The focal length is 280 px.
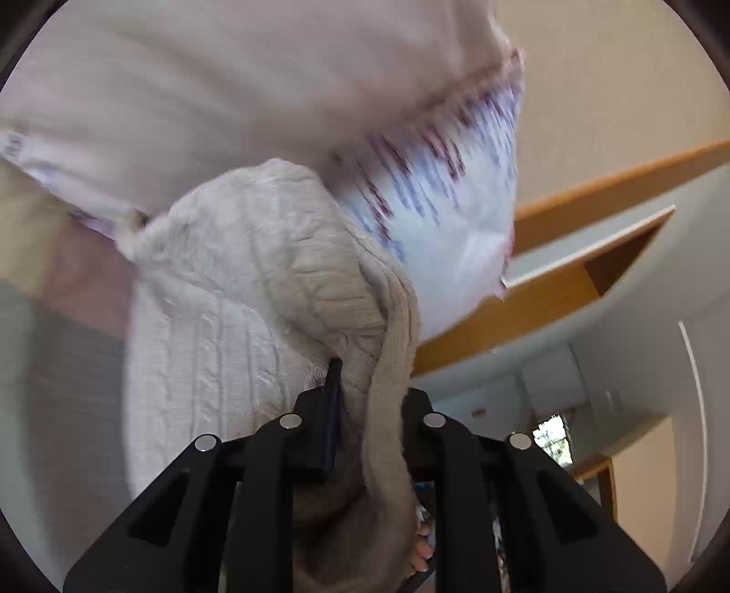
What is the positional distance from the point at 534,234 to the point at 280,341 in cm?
57.2

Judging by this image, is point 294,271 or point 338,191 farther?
point 338,191

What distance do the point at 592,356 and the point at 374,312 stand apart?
4.423 metres

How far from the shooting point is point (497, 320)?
5.098 ft

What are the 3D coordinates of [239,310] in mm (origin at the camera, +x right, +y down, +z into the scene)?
(-61, 6, 129)

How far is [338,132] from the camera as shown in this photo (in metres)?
0.196

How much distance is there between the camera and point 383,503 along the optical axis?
0.067m

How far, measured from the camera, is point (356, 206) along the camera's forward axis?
9.02 inches

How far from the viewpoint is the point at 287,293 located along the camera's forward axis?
0.114 meters

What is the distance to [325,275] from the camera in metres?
0.109

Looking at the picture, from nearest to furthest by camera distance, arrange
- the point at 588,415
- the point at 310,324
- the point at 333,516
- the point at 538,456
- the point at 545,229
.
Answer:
the point at 538,456
the point at 333,516
the point at 310,324
the point at 545,229
the point at 588,415

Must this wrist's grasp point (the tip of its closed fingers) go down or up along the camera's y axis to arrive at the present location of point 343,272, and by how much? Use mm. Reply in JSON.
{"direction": "up", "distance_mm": 45}

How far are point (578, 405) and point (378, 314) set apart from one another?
5049 mm

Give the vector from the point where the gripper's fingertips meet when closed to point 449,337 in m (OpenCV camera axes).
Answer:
(0.508, 0.195, 1.479)

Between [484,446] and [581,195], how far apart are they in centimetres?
57.3

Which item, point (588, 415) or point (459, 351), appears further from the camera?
point (588, 415)

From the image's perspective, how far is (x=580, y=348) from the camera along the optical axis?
3.270m

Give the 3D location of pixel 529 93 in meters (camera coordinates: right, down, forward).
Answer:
(0.201, -0.250, 0.228)

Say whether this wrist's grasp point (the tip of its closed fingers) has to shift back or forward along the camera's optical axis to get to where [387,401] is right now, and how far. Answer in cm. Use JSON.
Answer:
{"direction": "back", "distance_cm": 4.4}

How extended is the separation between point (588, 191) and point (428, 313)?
1.389 feet

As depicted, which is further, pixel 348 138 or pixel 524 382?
pixel 524 382

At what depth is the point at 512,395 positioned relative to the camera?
399.3 cm

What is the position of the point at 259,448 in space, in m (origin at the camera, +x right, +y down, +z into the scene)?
(-0.028, 0.041, 0.065)

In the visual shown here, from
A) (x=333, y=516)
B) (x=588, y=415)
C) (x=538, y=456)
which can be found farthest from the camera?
(x=588, y=415)

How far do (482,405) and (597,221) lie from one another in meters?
4.377

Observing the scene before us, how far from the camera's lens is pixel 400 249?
0.883ft

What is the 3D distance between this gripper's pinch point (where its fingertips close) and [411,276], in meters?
0.190
